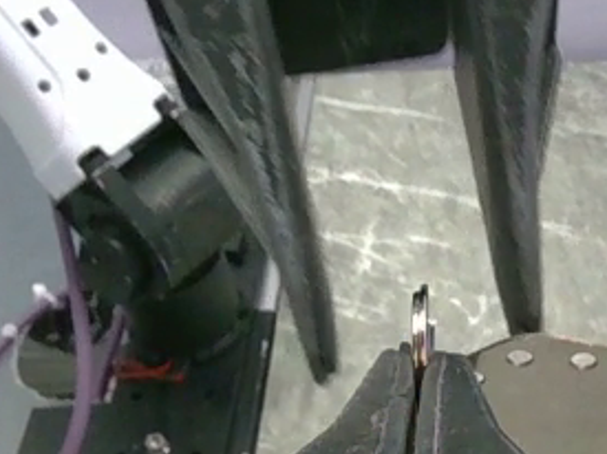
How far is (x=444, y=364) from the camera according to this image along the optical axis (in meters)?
0.136

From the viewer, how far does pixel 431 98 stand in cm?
72.2

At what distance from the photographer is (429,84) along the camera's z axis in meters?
0.735

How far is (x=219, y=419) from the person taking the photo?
1.727 feet

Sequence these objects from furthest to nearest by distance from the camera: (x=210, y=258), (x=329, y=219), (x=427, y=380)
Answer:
(x=329, y=219), (x=210, y=258), (x=427, y=380)

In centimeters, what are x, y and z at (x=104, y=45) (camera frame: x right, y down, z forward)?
(-9.1, -8.6, 47.9)

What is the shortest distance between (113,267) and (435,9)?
1.037 feet

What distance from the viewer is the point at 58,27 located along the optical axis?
1.541 ft

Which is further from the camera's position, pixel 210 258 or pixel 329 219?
pixel 329 219

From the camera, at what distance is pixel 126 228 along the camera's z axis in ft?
1.547

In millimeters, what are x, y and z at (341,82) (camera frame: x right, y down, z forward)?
(32, -112, 755)

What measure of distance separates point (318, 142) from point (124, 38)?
203 mm

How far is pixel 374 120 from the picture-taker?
2.343 ft

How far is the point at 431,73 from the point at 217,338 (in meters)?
0.303

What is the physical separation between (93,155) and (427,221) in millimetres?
240

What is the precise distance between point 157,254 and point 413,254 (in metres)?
0.192

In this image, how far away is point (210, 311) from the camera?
1.765ft

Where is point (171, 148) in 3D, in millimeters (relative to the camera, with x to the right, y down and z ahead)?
(-61, -37, 480)

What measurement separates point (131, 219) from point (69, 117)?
0.175ft

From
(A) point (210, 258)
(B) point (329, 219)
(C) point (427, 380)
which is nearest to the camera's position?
(C) point (427, 380)

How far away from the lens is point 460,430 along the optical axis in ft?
0.345
